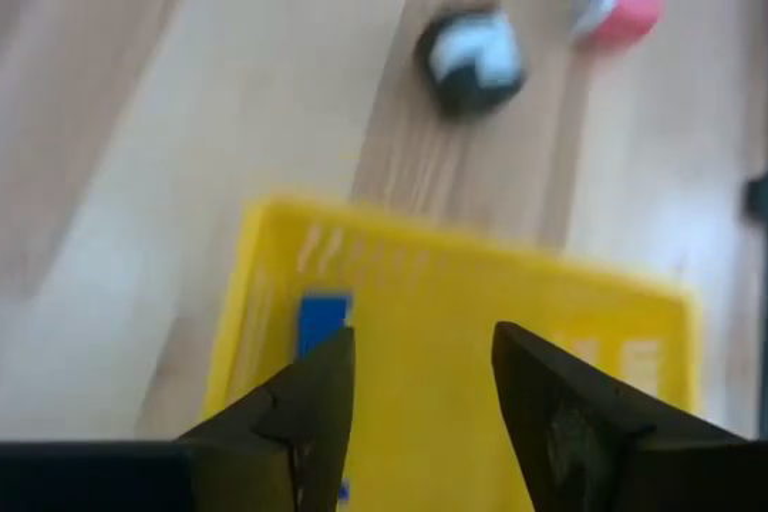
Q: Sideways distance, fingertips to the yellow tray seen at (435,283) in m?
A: It comes to 0.010 meters to the right.
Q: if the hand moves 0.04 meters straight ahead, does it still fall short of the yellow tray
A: Yes.
